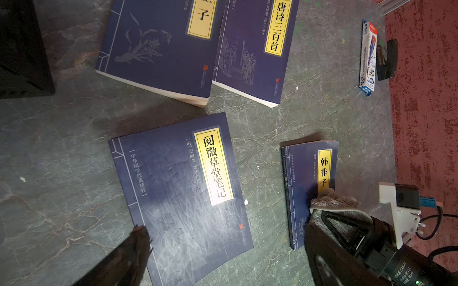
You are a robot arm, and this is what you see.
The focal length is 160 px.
<question>Turned upside down, would this picture show the book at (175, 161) on the gripper's left?</question>
<answer>no</answer>
<question>If the picture stays fixed, which way must the frame move to put the cover at (158, 50) in the centre, right or left?</question>
<answer>left</answer>
